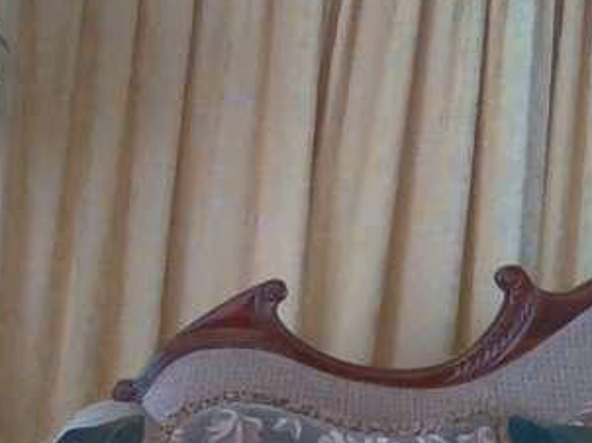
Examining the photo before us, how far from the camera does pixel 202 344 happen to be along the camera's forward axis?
69.46 inches

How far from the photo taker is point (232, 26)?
2334 millimetres

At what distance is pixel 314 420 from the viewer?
1.556 metres

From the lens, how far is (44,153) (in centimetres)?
229.4

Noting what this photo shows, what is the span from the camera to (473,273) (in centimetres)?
232.5

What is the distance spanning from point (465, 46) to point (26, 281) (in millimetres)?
1488

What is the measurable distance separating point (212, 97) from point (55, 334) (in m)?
0.857

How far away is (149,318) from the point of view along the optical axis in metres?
2.304

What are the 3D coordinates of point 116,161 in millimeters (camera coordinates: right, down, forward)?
(-535, -177, 2307)

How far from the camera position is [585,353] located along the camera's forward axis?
5.784ft

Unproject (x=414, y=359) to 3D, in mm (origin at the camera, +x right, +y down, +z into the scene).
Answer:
(356, 416, 2310)

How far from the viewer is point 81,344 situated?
2.313 meters

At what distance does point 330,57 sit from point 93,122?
73.2 cm

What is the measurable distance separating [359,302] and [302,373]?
61.9 centimetres

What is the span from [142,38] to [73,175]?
456mm

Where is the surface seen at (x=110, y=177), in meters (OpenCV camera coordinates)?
(-0.552, -0.130, 2.306)

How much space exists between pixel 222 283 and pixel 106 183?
0.456 metres

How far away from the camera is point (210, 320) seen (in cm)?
177.6
